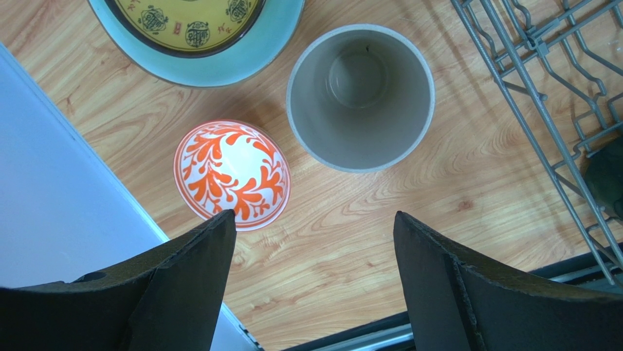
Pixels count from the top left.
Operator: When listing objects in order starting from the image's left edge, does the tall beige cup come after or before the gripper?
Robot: after
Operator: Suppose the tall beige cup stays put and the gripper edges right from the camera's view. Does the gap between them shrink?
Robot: yes
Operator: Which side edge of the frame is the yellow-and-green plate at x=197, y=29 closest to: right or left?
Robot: left
